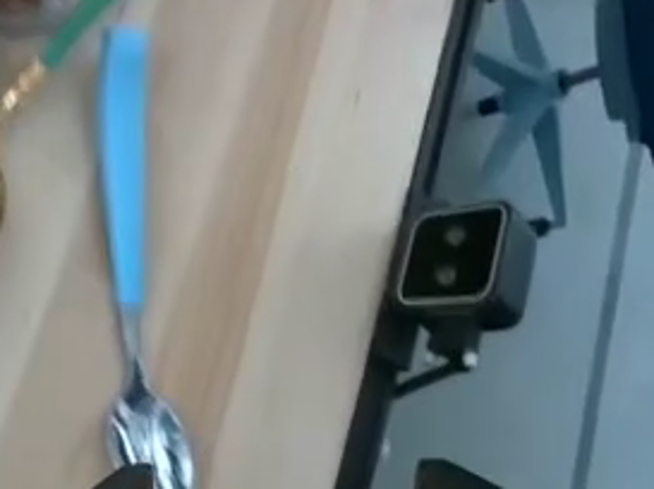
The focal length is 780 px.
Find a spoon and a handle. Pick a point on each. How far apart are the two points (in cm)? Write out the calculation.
Spoon: at (149, 442), depth ≈ 24.4 cm
Handle: at (128, 46), depth ≈ 24.2 cm
Offset in the image plane ≈ 12.4 cm
Depth offset = 24.4 - 24.2 = 0.2 cm
Distance = √(offset in the image plane² + depth offset²) = √(12.4² + 0.2²) = 12.4 cm
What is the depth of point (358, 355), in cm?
32.3
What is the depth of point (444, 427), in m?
1.639
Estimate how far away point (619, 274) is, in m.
2.121
